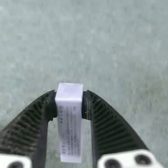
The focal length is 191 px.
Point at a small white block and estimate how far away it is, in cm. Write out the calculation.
Pixel: (70, 128)
Edges: (57, 122), (81, 122)
Size in pixels = 81 - 57 = 24 px
Actual size ~ 1.7 cm
Depth = focal length * actual size / size in pixels = 191 * 1.7 / 24 = 13.5 cm
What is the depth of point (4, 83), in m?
0.283
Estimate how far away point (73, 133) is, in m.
0.139
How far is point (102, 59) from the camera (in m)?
0.304
